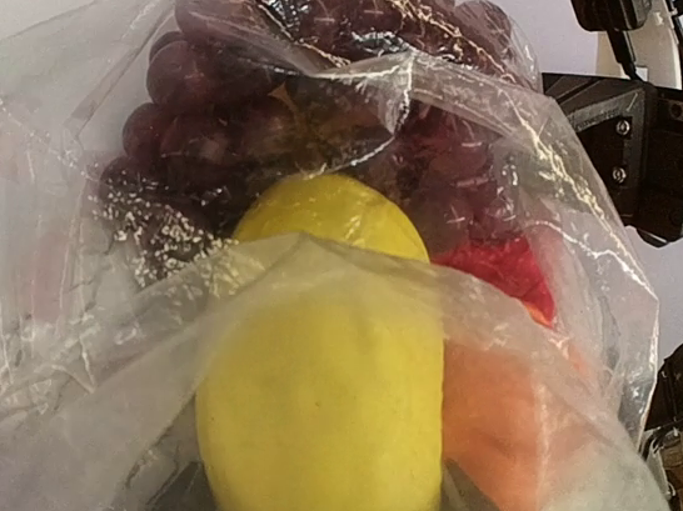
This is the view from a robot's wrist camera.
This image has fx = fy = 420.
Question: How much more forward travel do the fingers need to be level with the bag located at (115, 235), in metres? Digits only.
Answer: 0.043

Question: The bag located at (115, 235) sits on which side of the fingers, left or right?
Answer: left

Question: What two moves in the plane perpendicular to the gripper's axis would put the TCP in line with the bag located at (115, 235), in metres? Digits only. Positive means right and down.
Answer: -0.059, -0.047

